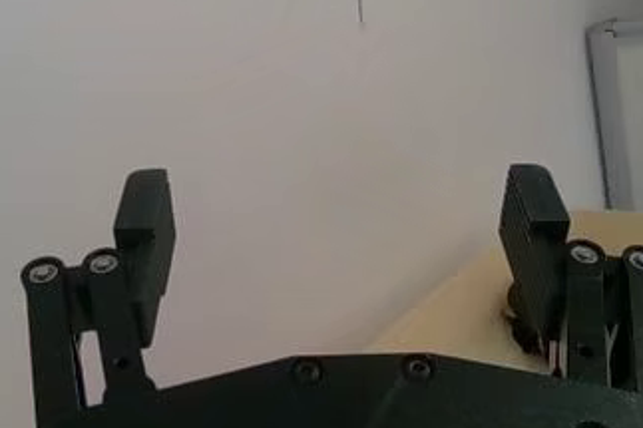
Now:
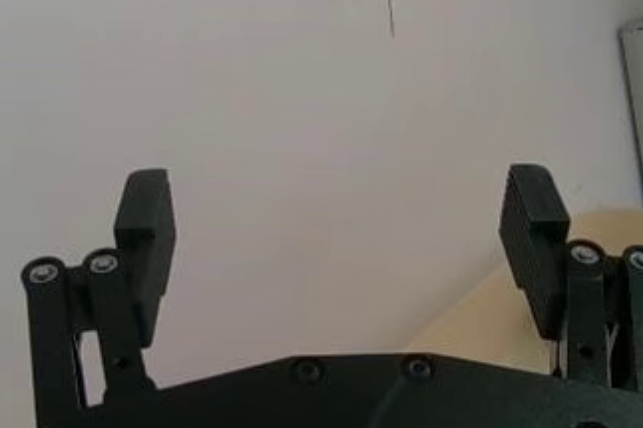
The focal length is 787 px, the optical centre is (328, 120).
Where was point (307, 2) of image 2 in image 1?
out of view
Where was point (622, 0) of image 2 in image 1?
[590, 2]
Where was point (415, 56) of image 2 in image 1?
[384, 51]
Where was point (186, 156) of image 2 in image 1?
[145, 147]
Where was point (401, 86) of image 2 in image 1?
[369, 81]
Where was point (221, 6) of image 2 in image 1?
out of view
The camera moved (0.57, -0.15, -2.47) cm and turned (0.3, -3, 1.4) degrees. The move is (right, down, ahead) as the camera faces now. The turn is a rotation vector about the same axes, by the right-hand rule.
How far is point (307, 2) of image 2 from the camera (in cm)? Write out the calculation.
Same point in image 1: out of view, so can't triangulate
Depth ≈ 64.4 cm
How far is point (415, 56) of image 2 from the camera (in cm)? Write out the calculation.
Same point in image 1: (384, 51)
Lens distortion: small
Without the rotation = (384, 51) rotated by (-0.3, 3, -1.4) degrees = (424, 53)
Shift in x = 424 - 415 = 9 px, too small to triangulate
Depth ≈ 75.4 cm
